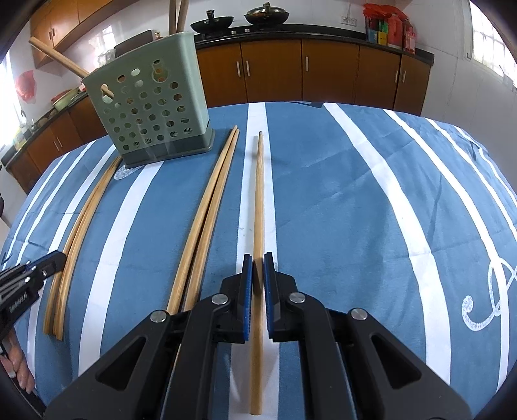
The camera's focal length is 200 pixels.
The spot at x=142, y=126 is 2 inches above the table.
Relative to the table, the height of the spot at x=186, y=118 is 2 inches.
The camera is 5 inches above the table.
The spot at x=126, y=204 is 0 inches above the table.
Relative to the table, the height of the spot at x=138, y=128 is 2 inches.
